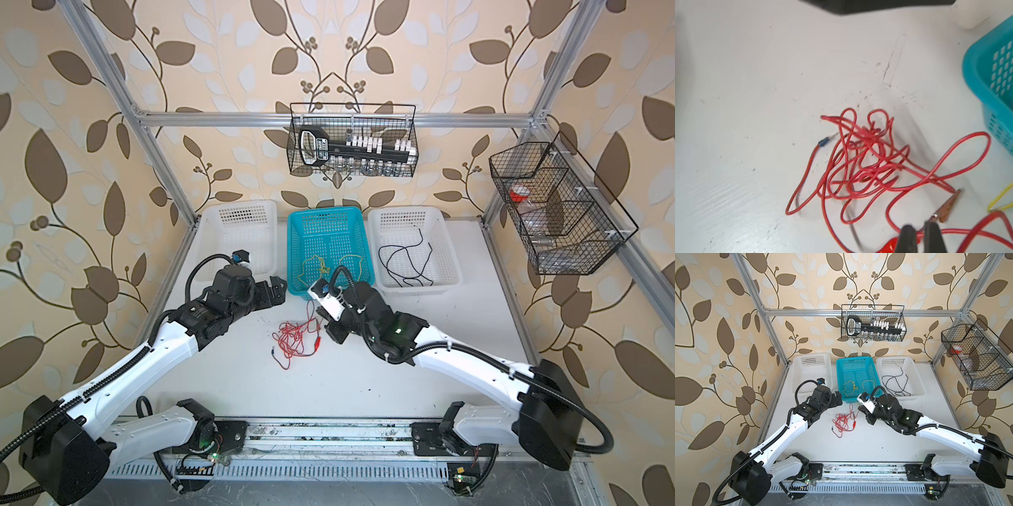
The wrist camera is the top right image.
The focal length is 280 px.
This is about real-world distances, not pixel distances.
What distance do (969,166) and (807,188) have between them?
0.566 feet

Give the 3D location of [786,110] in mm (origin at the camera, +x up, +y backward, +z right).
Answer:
(21, -371, -64)

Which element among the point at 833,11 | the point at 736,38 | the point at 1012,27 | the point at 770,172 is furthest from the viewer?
the point at 736,38

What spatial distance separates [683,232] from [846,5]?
300mm

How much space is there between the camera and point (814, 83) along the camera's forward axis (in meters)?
0.379

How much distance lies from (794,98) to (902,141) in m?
0.144

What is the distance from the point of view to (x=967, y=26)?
350mm

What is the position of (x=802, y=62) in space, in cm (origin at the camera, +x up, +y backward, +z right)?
(8.2, -39.6, -5.1)

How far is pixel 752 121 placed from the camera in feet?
1.227

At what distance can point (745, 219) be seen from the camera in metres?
0.329

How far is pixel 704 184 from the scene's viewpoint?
0.353 meters

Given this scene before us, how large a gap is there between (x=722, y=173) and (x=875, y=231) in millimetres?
174

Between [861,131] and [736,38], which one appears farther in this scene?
[736,38]

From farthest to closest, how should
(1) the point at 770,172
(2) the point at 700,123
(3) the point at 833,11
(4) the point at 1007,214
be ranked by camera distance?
(2) the point at 700,123 > (1) the point at 770,172 > (4) the point at 1007,214 > (3) the point at 833,11

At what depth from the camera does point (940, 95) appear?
33.4cm

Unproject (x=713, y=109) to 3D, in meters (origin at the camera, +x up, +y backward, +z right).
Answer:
(0.024, -0.392, -0.149)

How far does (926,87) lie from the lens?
0.343 metres

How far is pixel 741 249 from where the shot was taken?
31.8 centimetres

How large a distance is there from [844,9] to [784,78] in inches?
11.30

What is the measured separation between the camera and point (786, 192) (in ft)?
1.084

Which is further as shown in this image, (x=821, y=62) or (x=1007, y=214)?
(x=821, y=62)

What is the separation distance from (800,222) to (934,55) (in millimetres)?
240

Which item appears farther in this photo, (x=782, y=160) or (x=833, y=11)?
(x=782, y=160)
